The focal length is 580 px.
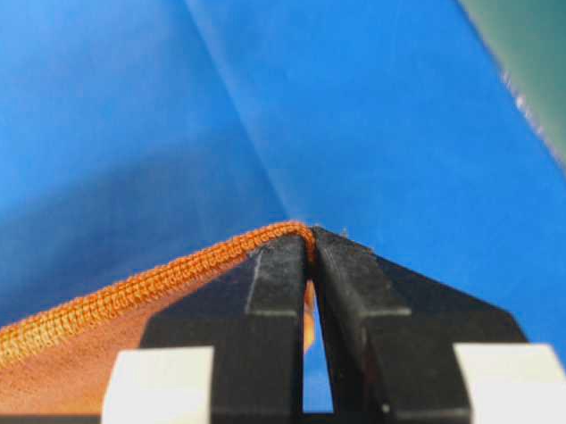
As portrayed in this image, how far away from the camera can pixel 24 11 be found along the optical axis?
0.374 meters

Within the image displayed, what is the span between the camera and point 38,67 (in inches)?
14.17

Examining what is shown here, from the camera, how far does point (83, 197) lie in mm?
332

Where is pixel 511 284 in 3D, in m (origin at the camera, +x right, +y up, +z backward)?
(0.130, -0.041, -0.330)

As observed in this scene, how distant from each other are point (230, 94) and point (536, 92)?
0.197 metres

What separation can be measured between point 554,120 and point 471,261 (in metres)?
0.115

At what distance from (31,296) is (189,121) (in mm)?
135

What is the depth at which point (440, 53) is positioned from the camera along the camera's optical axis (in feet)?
1.258

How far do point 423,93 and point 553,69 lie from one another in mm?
91

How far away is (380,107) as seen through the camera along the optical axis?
0.366m

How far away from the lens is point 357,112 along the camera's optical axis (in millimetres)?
364

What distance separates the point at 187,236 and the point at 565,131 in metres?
0.244

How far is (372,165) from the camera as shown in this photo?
1.150ft

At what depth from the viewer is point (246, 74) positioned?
0.368 meters

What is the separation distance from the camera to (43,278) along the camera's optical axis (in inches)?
12.33

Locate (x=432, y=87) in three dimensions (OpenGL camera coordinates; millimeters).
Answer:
(96, 80, -373)

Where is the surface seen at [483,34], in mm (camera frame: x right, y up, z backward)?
(134, 119, -391)

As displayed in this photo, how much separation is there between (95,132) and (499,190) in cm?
24.5
